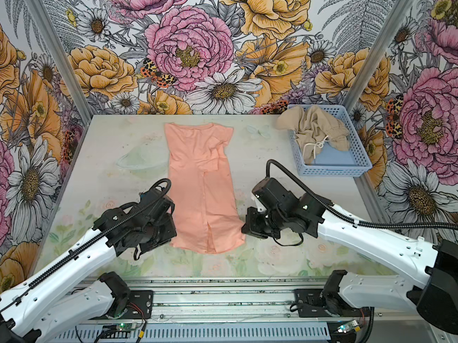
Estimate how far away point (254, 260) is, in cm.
84.6
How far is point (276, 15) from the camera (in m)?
0.922
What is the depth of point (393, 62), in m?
0.948
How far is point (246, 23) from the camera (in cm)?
94.7
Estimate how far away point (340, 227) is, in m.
0.508
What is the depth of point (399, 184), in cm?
92.3
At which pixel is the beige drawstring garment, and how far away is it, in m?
(311, 127), 1.088 m
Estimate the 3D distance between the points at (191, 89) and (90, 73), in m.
0.423
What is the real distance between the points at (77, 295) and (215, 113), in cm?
90.1
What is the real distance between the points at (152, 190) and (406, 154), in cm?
84.7
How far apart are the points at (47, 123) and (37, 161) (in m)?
0.144
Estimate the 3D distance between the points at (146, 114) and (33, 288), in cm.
90.6
